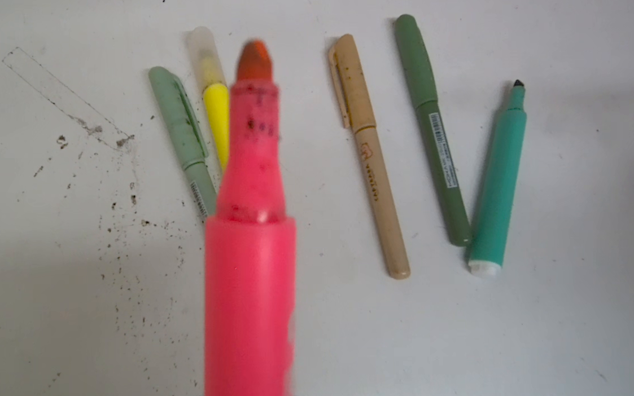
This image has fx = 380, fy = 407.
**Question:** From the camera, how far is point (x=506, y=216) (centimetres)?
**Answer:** approximately 23.1 cm

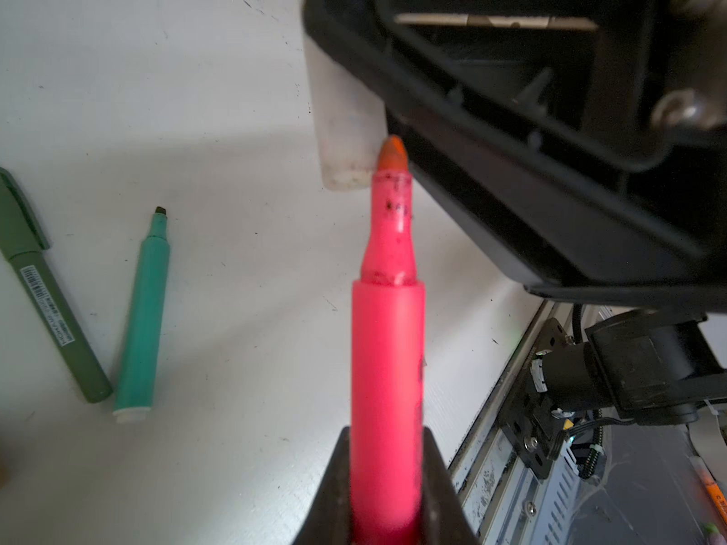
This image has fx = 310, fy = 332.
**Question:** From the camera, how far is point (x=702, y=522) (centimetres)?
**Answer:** approximately 39.5 cm

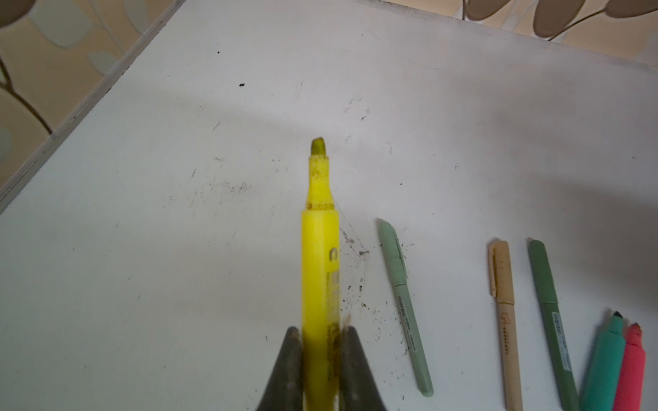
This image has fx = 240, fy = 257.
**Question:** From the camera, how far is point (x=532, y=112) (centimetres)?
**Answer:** approximately 34.9 cm

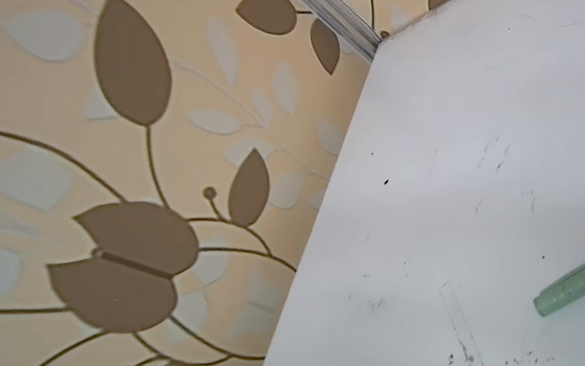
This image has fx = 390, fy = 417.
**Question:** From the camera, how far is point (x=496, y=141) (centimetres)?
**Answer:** approximately 32.9 cm

